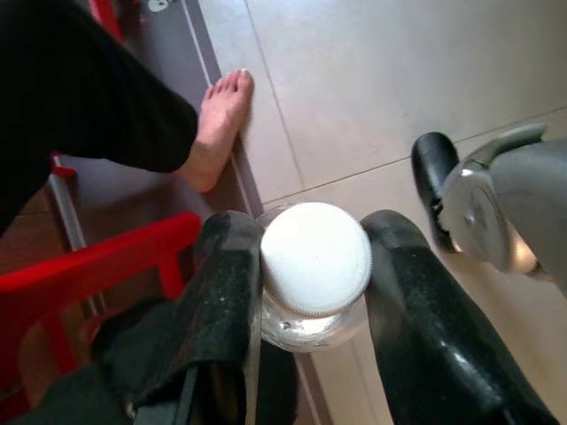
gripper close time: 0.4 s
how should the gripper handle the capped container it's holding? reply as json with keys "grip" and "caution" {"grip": "hold it steady from both sides with gentle pressure", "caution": "keep it upright and don't drop it near the bare foot"}
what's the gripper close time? the gripper close time is 0.4 s.
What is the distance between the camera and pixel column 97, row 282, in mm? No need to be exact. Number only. 509
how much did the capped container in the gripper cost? can't tell from the photo
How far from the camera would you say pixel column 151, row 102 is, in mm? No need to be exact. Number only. 411
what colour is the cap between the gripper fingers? white
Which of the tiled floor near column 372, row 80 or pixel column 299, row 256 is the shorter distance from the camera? pixel column 299, row 256
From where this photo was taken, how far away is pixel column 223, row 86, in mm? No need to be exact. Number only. 661
